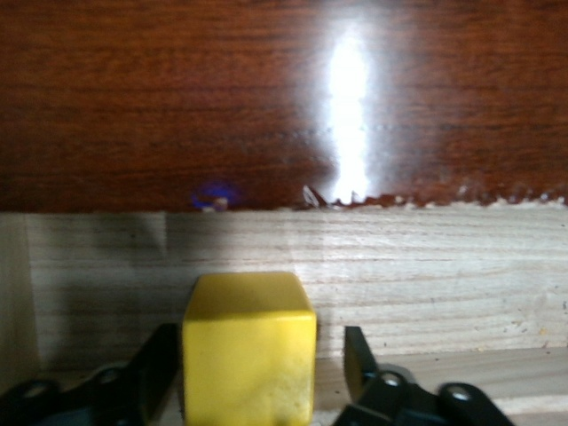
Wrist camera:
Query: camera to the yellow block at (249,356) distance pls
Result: approximately 5 in
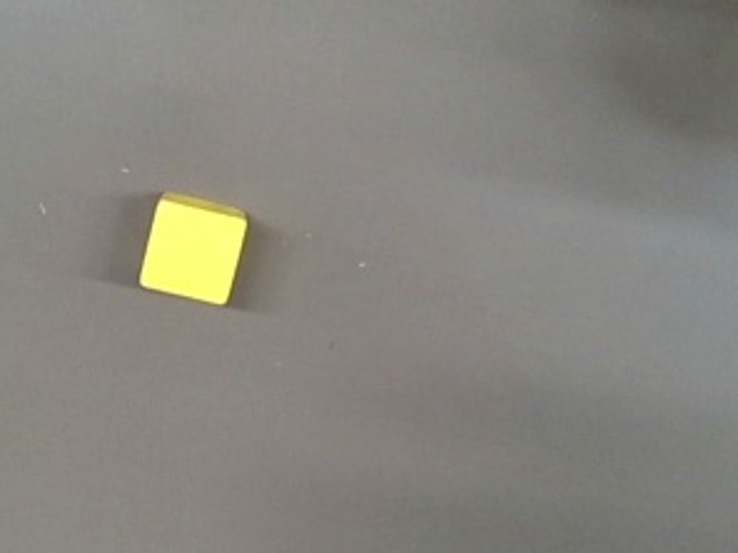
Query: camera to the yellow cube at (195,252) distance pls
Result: approximately 21 in
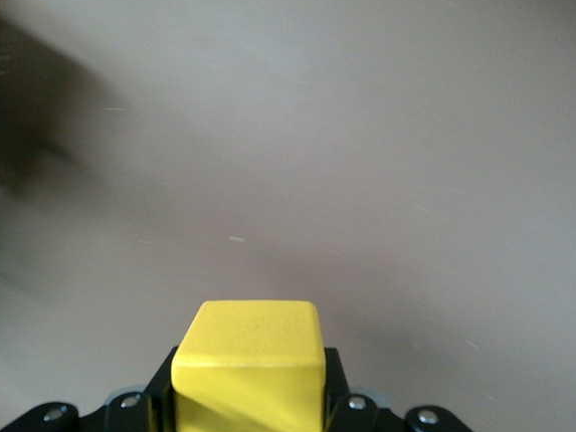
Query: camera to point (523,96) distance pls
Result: approximately 14 in
